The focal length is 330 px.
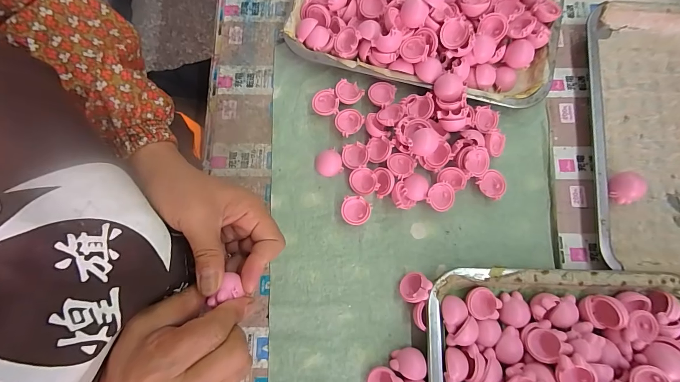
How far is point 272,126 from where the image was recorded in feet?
1.204

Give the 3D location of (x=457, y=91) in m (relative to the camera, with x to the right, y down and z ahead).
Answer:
(0.121, -0.103, 0.336)

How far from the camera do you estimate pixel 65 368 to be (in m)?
0.189

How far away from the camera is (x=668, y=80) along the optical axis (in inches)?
14.76

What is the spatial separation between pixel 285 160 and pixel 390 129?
0.120 metres

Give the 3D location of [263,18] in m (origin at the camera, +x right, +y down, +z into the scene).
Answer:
(-0.092, -0.209, 0.397)

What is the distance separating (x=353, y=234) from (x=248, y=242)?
0.351ft

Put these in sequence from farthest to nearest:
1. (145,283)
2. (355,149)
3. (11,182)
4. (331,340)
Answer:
(355,149) > (331,340) > (145,283) > (11,182)

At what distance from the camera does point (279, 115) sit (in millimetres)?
369

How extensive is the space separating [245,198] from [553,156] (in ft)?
1.078

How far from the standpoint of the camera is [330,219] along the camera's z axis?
34.6 centimetres

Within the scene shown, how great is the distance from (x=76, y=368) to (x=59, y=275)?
0.182 feet

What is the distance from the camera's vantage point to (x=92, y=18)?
11.08 inches

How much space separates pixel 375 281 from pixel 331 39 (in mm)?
269

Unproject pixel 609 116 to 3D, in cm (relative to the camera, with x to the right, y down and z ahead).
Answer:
(30.3, -8.3, 36.7)

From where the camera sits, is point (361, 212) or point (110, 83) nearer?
point (110, 83)

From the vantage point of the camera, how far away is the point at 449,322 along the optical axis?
0.303m

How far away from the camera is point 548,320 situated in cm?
30.8

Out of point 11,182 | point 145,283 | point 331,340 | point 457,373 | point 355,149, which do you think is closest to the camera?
point 11,182

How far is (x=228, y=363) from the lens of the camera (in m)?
0.226

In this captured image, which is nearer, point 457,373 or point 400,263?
point 457,373

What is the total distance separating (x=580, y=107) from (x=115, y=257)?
0.475m

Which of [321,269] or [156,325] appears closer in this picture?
[156,325]
